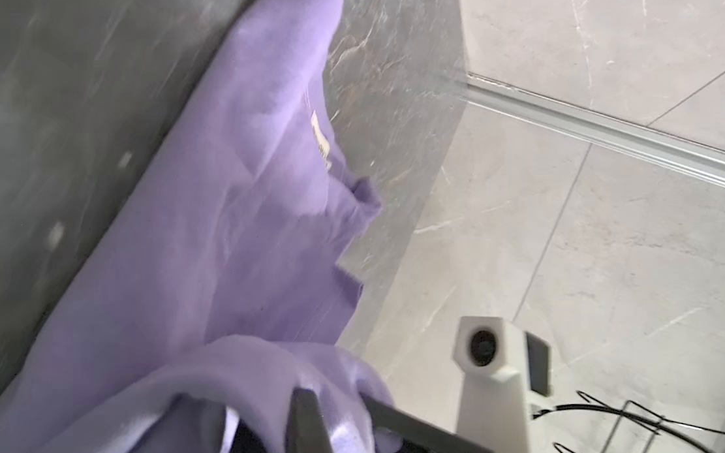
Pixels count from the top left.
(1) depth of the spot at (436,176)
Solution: 690 mm
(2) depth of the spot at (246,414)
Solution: 83 mm
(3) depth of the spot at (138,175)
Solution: 124 mm
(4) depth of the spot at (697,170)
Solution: 669 mm
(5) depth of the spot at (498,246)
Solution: 739 mm
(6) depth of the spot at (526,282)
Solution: 728 mm
